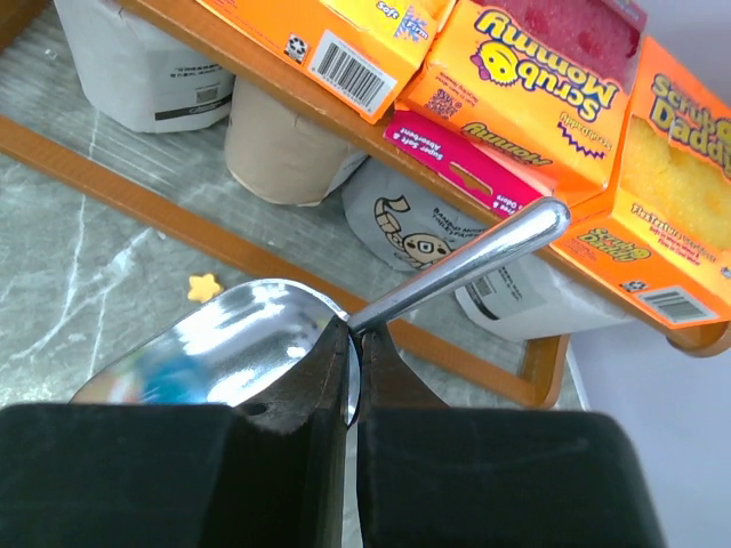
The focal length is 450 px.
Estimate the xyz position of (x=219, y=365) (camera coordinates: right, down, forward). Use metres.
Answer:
(-0.054, 0.033, 0.158)

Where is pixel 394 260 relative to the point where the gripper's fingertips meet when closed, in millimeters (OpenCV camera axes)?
(21, -27, 202)

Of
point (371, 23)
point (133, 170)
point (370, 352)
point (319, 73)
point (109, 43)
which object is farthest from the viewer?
point (133, 170)

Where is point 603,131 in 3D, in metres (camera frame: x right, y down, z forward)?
(0.114, -0.069, 0.220)

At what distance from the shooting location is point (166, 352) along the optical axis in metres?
0.165

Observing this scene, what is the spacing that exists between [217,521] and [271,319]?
4.97 inches

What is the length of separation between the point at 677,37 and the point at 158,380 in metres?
0.437

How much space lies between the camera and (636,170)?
224mm

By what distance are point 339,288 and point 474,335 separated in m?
0.137

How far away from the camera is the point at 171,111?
28.7cm

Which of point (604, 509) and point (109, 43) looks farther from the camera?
point (109, 43)

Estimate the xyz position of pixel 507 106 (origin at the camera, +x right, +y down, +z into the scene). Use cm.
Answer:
(5.9, -7.3, 19.9)

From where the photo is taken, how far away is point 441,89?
0.196 meters

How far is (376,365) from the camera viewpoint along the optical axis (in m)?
0.099

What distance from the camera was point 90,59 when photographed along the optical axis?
254 mm

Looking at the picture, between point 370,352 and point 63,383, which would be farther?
point 63,383

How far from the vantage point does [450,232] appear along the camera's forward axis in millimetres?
281

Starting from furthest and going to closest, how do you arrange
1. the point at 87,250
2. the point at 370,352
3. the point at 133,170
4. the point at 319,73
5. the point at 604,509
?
the point at 133,170 → the point at 87,250 → the point at 319,73 → the point at 370,352 → the point at 604,509

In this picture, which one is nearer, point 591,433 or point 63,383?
point 591,433

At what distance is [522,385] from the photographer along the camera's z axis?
38.2 centimetres

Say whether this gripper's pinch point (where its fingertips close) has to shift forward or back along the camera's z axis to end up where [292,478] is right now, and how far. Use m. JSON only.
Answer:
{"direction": "back", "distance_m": 0.096}

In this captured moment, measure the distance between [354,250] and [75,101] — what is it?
22.6 centimetres

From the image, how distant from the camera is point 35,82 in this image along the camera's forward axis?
30.3 cm

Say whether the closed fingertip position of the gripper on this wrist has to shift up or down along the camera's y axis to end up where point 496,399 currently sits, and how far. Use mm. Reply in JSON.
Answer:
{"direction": "down", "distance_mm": 94}

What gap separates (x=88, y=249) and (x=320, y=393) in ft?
0.912

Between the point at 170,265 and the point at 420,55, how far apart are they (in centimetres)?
22.3

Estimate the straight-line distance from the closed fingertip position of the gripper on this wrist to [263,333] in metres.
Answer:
0.035
